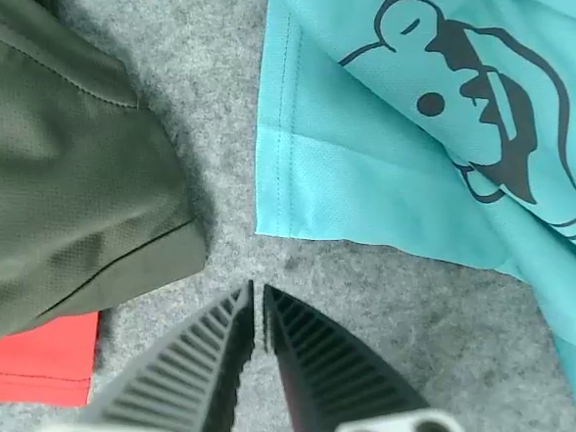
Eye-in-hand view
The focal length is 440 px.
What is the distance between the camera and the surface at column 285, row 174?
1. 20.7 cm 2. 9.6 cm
1
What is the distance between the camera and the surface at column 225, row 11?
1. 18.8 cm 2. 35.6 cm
1
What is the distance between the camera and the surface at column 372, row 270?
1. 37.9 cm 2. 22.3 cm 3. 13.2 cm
2
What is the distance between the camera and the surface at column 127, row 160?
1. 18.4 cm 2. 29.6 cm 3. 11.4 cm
1
